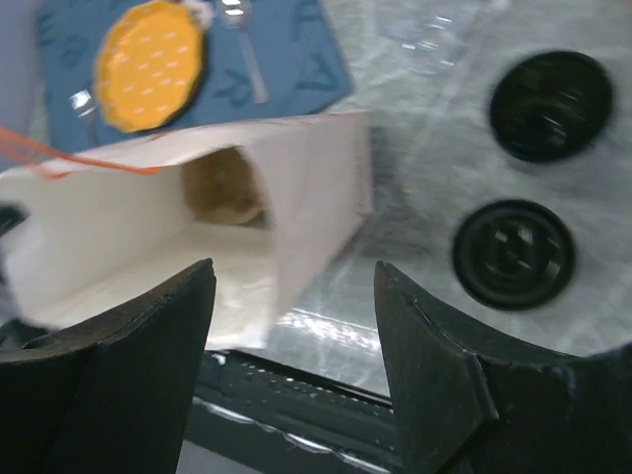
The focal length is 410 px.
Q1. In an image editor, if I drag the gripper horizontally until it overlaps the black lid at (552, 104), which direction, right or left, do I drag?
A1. right

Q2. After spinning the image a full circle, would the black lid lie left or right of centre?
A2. right

